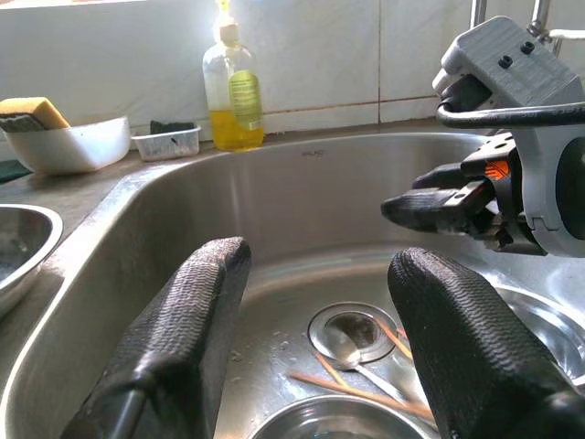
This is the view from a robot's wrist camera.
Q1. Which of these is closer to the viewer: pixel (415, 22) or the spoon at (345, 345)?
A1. spoon at (345, 345)

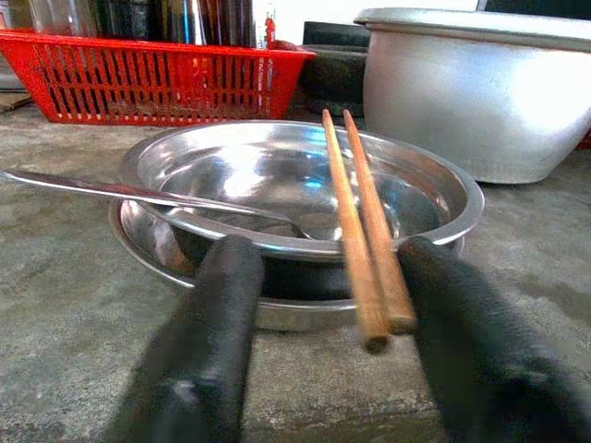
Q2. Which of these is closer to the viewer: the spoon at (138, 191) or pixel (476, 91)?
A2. spoon at (138, 191)

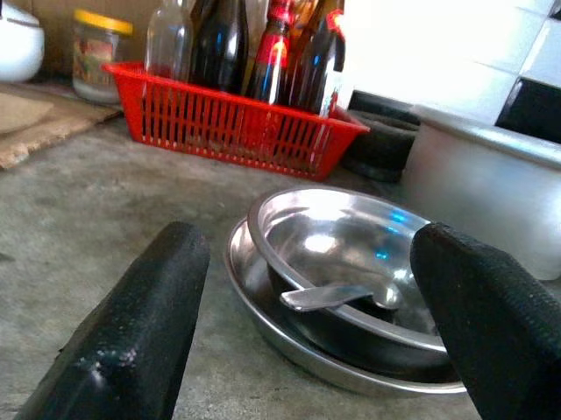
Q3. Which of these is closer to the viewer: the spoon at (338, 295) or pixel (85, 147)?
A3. spoon at (338, 295)

